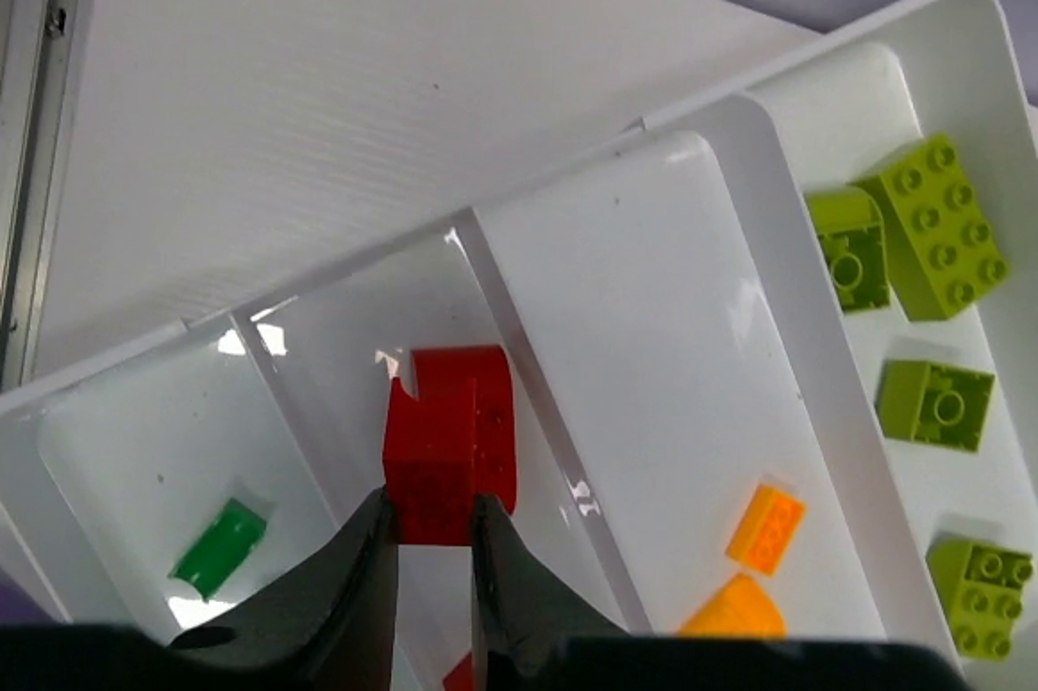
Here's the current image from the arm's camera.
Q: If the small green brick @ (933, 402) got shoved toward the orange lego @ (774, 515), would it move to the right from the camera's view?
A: no
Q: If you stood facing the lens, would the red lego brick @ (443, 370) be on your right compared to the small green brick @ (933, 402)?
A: yes
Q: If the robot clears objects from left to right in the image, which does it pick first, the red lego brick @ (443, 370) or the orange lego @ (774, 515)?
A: the red lego brick
